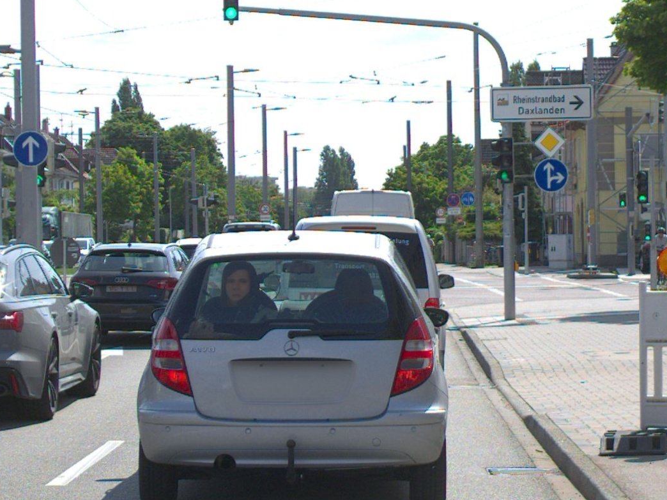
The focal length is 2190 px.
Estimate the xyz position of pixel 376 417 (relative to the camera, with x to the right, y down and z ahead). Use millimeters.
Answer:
(234, 895, 11806)

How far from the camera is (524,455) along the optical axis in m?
15.9

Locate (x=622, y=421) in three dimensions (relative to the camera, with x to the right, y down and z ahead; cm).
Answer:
(230, 136, 1741)

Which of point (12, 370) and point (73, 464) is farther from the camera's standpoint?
point (12, 370)

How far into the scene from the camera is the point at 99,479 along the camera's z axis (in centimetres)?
1425

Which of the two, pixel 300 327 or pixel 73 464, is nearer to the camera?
pixel 300 327

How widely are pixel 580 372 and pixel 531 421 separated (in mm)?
5287

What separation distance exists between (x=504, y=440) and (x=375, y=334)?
556 centimetres

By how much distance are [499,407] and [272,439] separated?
9.05 meters

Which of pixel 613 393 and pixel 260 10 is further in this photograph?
pixel 260 10

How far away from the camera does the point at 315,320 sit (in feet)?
40.1

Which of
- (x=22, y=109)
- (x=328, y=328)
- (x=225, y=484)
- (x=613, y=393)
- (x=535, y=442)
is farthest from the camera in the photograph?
(x=22, y=109)

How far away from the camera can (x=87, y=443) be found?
54.3 ft

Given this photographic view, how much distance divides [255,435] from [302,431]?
256 millimetres

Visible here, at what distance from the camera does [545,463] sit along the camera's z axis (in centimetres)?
1541

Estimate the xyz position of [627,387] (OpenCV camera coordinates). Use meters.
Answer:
(2.96, 1.38, 22.05)

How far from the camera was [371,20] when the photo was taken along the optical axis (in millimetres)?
38787

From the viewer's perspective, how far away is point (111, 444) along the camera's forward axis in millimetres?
16621

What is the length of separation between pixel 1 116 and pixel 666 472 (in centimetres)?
2094

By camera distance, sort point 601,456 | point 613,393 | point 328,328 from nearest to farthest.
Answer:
point 328,328 < point 601,456 < point 613,393

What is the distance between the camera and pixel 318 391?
1187cm

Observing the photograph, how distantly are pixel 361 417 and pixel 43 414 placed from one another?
671 cm

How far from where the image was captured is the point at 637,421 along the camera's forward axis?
56.9ft
